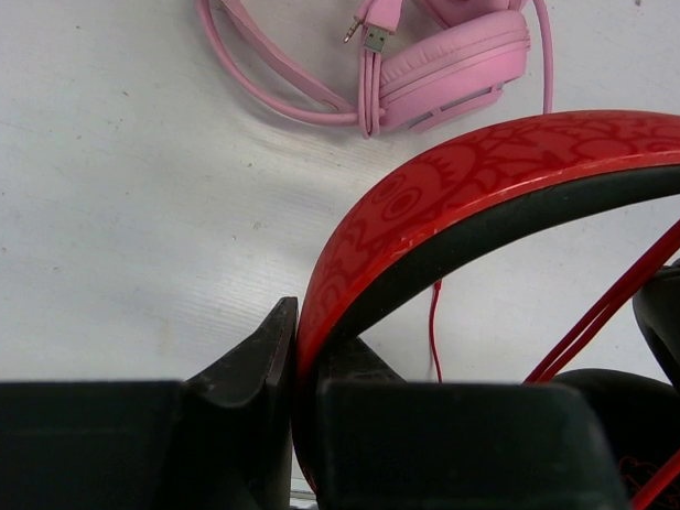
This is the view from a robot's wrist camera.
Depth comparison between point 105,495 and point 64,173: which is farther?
point 64,173
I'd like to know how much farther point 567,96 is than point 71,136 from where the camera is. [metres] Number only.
0.089
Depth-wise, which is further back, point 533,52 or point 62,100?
point 533,52
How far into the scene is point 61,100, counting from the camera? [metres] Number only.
0.282
